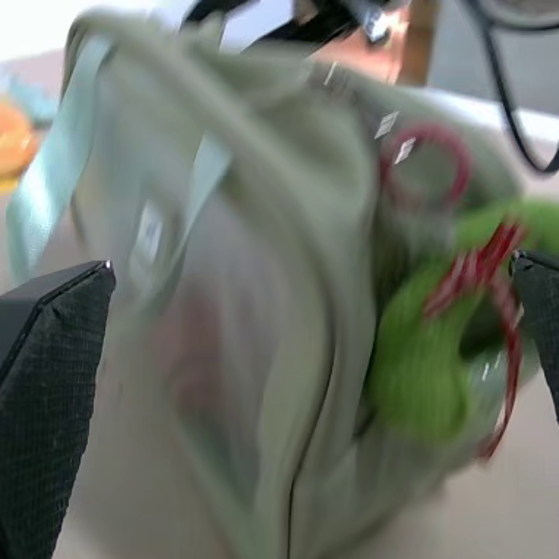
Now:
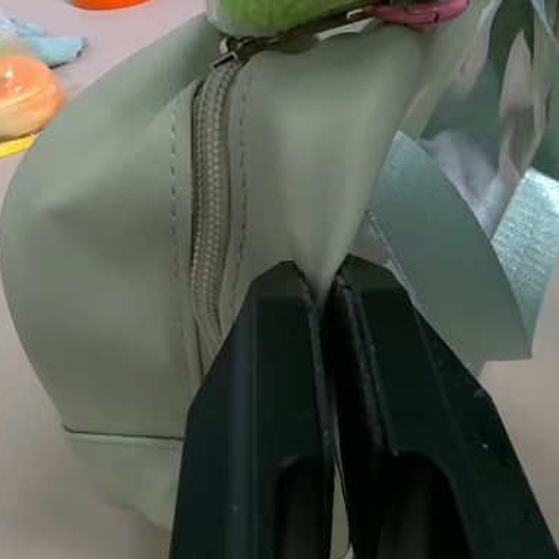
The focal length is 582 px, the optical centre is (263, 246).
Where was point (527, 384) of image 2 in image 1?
hidden
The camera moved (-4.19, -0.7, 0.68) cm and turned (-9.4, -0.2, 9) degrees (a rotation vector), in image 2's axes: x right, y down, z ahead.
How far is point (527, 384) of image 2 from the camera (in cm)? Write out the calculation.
Same point in image 1: hidden, so can't triangulate
Depth ≈ 23.2 cm
